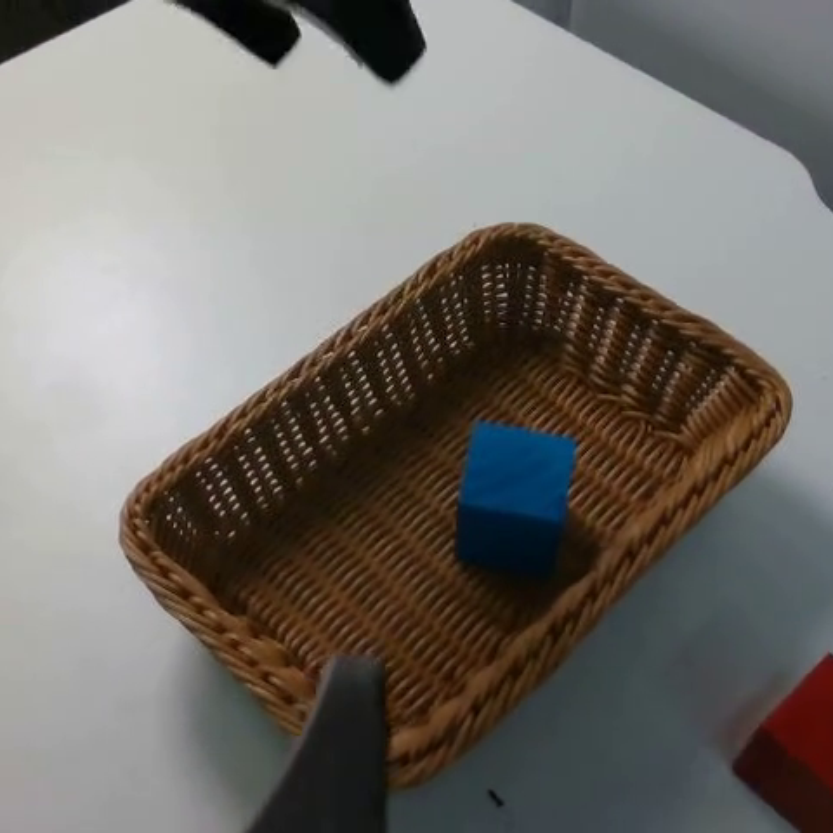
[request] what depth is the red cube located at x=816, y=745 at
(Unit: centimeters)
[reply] It's 43.0 centimeters away.
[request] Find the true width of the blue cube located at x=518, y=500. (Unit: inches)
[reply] I'd estimate 2.0 inches.
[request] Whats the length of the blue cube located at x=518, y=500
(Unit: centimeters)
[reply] Approximately 7.4 centimeters.
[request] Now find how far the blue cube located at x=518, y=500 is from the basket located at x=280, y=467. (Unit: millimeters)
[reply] roughly 129 millimeters
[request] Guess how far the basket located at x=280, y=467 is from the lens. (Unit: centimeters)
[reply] I'd say 55.2 centimeters.
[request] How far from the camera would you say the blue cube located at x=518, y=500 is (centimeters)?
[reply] Approximately 49.1 centimeters.
